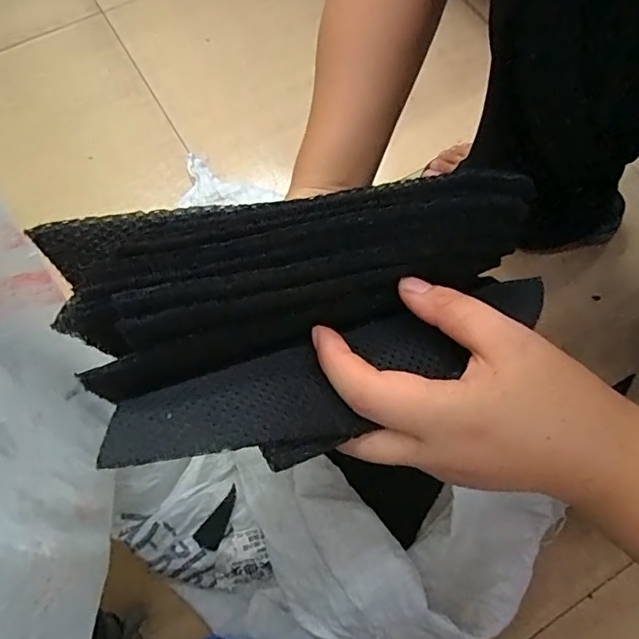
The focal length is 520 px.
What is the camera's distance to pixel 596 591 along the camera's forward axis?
501mm

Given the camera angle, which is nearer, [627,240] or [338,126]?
[338,126]

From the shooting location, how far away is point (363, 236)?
0.21m

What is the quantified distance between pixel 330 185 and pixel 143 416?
25.6 cm

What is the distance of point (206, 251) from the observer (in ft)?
0.62

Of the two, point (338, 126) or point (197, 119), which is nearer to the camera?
point (338, 126)

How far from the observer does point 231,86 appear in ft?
2.44

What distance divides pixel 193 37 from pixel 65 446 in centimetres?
67.3

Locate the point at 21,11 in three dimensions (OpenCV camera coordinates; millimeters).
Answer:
(-462, -476, 800)

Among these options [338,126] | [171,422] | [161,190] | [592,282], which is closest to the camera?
[171,422]

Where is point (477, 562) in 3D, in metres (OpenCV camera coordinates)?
(0.119, 0.182, 0.387)

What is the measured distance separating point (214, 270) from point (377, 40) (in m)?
0.26

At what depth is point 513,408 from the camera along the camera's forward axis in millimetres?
200

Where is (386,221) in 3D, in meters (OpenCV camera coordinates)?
(0.028, -0.041, 0.218)

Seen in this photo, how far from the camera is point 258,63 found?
75.9 cm

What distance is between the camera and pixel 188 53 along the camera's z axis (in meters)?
0.77

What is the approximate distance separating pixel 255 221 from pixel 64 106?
2.214 ft

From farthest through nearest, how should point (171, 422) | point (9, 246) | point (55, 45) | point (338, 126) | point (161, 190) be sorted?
point (55, 45)
point (161, 190)
point (338, 126)
point (9, 246)
point (171, 422)

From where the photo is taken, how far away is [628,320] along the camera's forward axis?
0.61 meters

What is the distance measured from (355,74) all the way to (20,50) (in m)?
0.65

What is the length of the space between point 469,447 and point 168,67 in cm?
75.3

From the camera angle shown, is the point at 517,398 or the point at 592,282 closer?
the point at 517,398

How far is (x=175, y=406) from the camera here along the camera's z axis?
0.638ft
